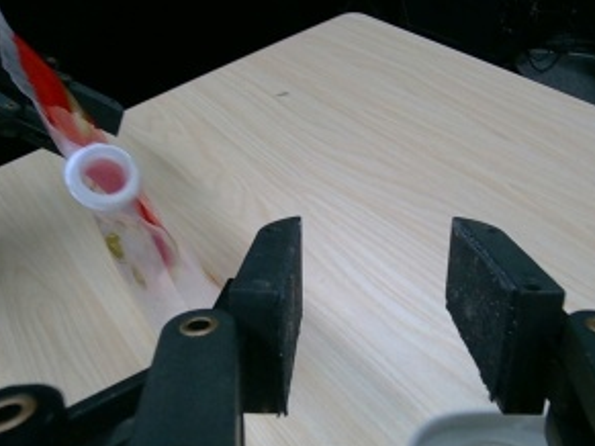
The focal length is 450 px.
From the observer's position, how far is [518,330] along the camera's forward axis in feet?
0.23

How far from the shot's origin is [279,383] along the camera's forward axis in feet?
0.25

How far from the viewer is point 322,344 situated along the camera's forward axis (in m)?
0.30

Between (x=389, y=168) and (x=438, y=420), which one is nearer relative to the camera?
(x=438, y=420)

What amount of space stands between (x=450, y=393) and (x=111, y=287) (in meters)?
0.26

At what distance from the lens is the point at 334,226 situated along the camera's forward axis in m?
0.37

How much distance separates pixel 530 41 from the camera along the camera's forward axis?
161.8cm

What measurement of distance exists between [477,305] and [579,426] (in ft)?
0.09

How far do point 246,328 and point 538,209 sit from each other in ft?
1.17

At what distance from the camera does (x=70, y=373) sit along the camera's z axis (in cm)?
31.3

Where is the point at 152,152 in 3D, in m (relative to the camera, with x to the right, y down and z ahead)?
(-0.147, -0.072, 0.470)

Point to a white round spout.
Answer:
(103, 174)

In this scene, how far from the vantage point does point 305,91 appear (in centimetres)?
51.7

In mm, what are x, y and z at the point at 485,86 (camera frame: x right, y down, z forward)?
(214, -155, 486)

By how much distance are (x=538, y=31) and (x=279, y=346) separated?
1.99m

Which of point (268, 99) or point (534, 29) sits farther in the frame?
point (534, 29)

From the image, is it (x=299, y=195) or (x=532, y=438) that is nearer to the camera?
(x=532, y=438)

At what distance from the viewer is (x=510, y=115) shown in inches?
17.61
